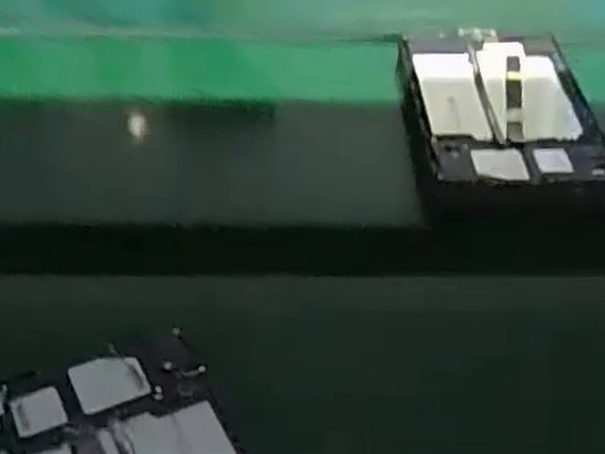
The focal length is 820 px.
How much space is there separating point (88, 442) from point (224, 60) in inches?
28.50

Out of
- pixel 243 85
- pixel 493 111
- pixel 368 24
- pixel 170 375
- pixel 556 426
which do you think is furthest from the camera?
pixel 243 85

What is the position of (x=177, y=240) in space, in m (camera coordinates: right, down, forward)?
(-0.100, 0.012, 0.656)

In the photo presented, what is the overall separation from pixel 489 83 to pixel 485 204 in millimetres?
149

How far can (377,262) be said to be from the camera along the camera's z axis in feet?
2.185

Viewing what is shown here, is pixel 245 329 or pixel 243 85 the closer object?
pixel 245 329

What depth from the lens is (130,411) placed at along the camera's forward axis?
48.3 centimetres

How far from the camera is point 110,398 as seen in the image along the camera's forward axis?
48.9 cm

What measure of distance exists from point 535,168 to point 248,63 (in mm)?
529

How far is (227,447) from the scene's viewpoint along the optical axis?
46.0 centimetres

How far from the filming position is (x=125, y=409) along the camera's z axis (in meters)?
0.484

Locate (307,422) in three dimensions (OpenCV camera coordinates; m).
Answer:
(0.004, 0.161, 0.660)

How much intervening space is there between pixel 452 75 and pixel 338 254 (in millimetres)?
216

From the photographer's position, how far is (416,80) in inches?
29.45

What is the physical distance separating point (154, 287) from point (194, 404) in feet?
0.616

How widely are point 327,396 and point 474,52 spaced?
14.04 inches

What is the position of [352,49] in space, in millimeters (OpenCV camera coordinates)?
(61, -216, 1028)

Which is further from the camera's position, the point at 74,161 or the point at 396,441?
the point at 74,161

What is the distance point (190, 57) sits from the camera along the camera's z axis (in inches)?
43.50

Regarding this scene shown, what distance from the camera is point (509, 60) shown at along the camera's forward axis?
779 mm

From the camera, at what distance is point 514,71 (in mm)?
764

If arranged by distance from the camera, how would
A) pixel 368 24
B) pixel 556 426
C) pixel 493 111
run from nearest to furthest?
pixel 556 426 → pixel 493 111 → pixel 368 24

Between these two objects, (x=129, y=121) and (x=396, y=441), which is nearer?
(x=396, y=441)
